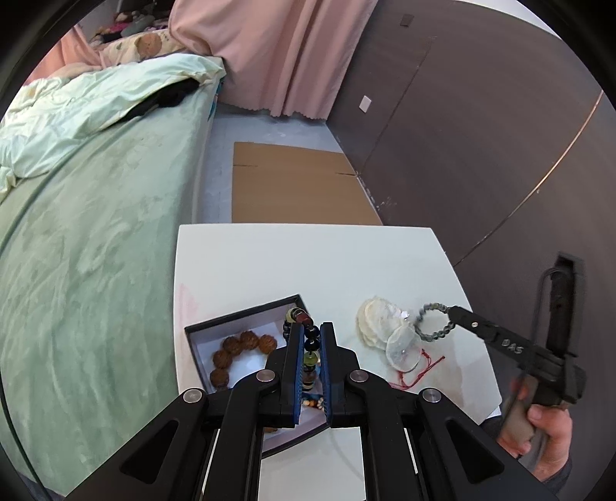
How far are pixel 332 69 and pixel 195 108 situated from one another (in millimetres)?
1129

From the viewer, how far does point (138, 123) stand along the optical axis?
376mm

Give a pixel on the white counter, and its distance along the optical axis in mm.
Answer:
[308,262], 301 mm

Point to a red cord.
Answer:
(414, 372)

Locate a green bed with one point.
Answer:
(96, 251)

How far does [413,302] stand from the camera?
12.42 inches

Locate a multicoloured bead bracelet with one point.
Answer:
(310,348)

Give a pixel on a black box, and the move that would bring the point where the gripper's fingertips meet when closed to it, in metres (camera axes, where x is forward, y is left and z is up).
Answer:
(246,314), offset (0.060, 0.052, -0.004)

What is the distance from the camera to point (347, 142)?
1.33 meters

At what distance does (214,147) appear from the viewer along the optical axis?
3.520ft

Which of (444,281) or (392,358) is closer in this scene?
(392,358)

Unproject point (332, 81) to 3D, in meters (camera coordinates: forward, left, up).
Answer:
(1.202, -0.151, 1.225)

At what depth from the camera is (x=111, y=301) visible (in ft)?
0.64

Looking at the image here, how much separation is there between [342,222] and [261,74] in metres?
1.07

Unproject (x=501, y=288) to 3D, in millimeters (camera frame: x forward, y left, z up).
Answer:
(542, -580, -63)

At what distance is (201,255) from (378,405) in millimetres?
255

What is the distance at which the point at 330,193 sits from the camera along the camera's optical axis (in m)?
1.10

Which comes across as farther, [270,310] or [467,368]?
[467,368]

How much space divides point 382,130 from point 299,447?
1250 mm

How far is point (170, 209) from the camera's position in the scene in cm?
29.2

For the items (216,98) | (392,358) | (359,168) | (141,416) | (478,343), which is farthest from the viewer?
(359,168)

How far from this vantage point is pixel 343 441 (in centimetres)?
19.4
